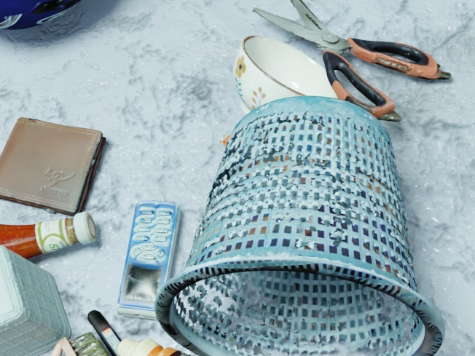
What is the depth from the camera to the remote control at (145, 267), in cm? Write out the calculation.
Edges: (160, 201), (139, 317)
True size across the line of sight ≈ 12.4 cm
Size in pixels = √((160 - 139)² + (317 - 201)²) = 118 px
Focal length ≈ 670 px
Distance = focal length × true size / size in pixels = 670 × 12.4 / 118 = 70.4 cm
